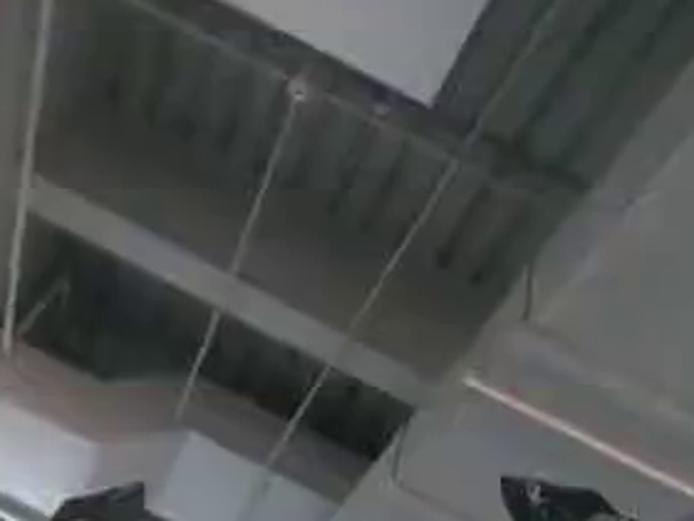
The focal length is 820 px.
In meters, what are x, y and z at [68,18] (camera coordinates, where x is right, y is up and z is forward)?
(-1.282, 1.104, 3.735)

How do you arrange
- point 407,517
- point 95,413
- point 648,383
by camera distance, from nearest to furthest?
point 648,383, point 407,517, point 95,413

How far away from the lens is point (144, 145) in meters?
4.36

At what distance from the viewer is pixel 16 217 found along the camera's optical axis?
429.8 cm

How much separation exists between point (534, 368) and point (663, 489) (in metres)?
0.69

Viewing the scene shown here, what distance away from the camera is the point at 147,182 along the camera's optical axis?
13.813 ft

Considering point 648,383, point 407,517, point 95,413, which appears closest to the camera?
point 648,383

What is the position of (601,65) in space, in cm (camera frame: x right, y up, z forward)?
(98.2, 75.3, 330.5)

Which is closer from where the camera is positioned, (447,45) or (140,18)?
(447,45)

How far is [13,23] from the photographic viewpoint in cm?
348.5

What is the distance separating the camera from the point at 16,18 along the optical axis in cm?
349.8

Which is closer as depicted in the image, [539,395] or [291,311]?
[539,395]

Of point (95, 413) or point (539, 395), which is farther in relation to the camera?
point (95, 413)

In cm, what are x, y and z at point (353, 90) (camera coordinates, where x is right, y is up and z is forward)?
(2.0, 71.9, 355.6)

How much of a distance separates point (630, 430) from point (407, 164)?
1.76 metres

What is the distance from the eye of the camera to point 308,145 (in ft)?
13.54

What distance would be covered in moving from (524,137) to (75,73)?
2.22m

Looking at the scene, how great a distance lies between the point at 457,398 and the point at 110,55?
2534 mm

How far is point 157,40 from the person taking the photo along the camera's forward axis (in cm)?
405.1

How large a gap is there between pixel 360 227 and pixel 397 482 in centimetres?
143.3

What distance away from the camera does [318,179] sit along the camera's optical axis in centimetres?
425.5

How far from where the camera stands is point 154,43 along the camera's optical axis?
13.307 feet

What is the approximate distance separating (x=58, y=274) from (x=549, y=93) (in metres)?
3.23
